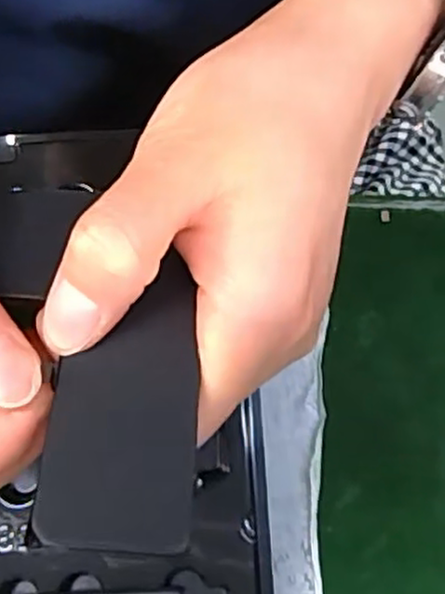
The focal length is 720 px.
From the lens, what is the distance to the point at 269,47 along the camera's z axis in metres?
0.182

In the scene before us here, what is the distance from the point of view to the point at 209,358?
16.4cm

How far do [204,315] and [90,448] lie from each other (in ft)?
0.129

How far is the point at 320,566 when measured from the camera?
296 millimetres

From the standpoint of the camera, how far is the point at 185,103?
0.175 m

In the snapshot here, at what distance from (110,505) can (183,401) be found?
28 millimetres

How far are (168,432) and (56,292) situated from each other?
0.134 feet

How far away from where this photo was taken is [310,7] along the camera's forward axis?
195 millimetres

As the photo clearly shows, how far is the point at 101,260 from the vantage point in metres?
0.153

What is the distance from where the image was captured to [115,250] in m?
0.153

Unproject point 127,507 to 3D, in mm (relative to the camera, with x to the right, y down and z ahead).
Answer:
(-20, 42, 146)

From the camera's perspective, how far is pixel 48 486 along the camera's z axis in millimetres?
147

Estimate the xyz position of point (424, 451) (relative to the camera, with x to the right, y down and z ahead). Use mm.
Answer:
(82, 63, 308)

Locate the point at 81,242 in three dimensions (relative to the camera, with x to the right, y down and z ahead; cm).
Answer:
(-3.1, -1.2, 15.4)

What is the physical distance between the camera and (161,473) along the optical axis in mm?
150
